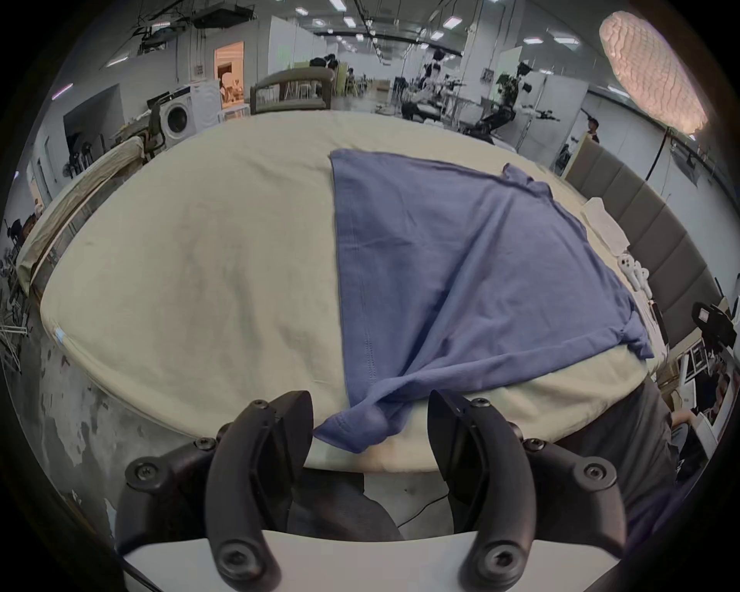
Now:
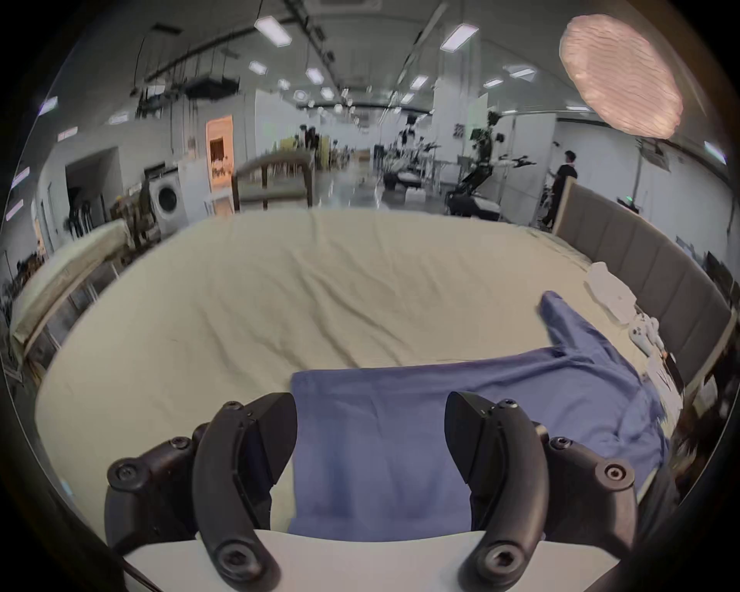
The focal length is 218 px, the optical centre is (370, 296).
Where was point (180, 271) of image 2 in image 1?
[212, 145]
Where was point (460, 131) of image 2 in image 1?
[488, 76]
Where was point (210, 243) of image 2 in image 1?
[239, 129]
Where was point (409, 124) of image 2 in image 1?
[436, 59]
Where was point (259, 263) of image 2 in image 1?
[291, 133]
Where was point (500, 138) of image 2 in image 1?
[527, 88]
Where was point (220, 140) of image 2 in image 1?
[228, 66]
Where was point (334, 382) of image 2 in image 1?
[360, 179]
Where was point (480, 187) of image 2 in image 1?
[500, 129]
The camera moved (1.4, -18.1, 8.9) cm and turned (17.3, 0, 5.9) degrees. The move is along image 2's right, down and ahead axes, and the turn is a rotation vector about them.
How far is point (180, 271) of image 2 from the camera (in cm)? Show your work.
Match in image 1: (212, 145)
Lens distortion: too large to triangulate
Depth ~ 43.9 cm
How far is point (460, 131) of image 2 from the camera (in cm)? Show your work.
Match in image 1: (488, 76)
Lens distortion: too large to triangulate
Depth ~ 427.7 cm
